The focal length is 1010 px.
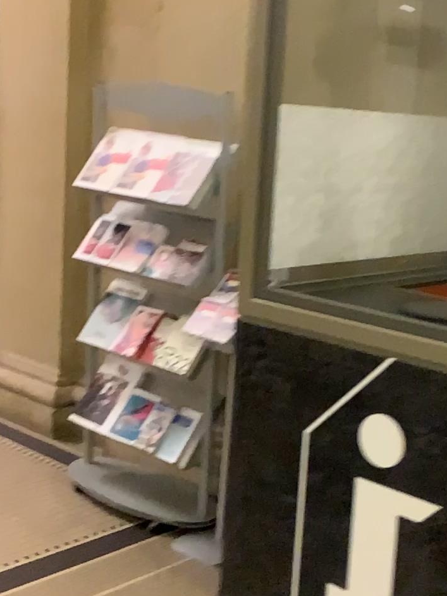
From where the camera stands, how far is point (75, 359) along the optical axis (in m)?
4.58

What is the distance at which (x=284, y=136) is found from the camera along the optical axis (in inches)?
119

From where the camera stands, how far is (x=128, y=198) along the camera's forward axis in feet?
12.3

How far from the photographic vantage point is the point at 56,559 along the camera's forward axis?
3427 millimetres

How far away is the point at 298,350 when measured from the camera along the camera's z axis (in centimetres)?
289

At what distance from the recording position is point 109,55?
14.6 ft

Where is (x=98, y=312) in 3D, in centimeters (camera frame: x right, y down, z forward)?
(-48, 5, 395)

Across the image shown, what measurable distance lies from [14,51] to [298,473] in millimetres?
2685

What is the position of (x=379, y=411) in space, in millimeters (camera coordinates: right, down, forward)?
(417, 306, 2687)

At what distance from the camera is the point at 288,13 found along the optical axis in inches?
146

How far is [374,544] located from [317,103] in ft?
5.81

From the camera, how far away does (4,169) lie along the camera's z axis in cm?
473

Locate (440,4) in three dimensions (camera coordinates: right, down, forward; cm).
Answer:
(82, -111, 374)

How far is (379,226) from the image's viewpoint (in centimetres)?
346
